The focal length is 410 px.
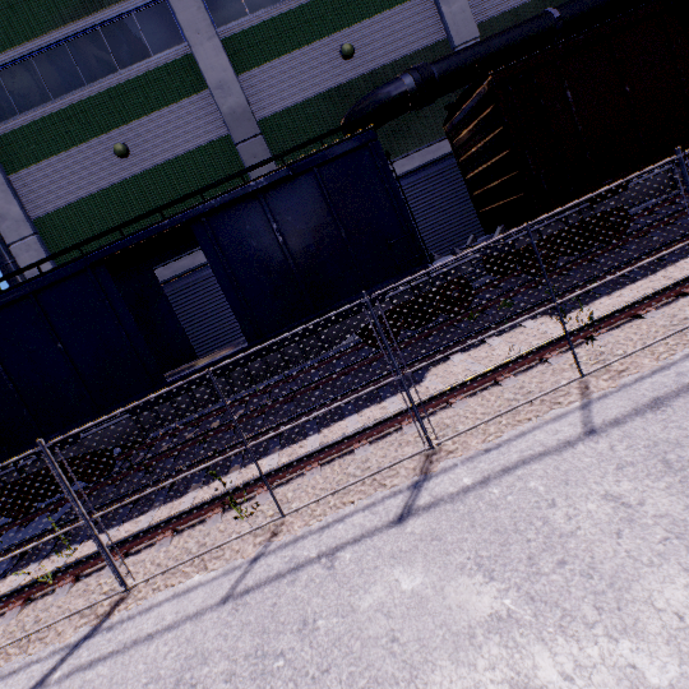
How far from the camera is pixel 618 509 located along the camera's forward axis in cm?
345

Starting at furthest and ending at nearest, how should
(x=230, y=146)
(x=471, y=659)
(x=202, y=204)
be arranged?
(x=230, y=146) > (x=202, y=204) > (x=471, y=659)

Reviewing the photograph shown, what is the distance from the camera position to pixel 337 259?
9.17m

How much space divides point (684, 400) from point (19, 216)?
16934 mm

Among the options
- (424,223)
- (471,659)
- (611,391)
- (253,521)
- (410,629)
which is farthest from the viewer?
(424,223)

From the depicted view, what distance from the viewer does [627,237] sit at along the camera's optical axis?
10.3m

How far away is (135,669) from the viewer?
3894 millimetres

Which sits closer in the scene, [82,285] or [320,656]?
[320,656]

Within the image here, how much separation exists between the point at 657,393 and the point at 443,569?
2989mm

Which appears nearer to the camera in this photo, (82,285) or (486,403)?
(486,403)

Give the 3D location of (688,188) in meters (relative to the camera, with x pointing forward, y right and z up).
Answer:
(4.99, 4.19, 1.91)

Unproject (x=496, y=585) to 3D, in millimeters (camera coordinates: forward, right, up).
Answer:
(3233, 1177, -1856)

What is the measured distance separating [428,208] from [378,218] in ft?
20.2

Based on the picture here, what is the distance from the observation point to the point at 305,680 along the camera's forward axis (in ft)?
10.3

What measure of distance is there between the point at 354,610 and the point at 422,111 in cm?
1473

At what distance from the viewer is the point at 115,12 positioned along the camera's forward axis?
1239cm

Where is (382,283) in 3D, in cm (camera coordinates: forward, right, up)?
(934, 86, 140)

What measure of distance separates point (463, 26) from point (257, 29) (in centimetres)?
681

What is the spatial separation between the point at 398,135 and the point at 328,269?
24.6ft

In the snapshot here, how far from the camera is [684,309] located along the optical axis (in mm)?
5666

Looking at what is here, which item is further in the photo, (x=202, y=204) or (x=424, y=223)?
(x=424, y=223)

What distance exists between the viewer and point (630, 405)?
4422 mm

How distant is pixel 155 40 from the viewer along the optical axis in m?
12.7
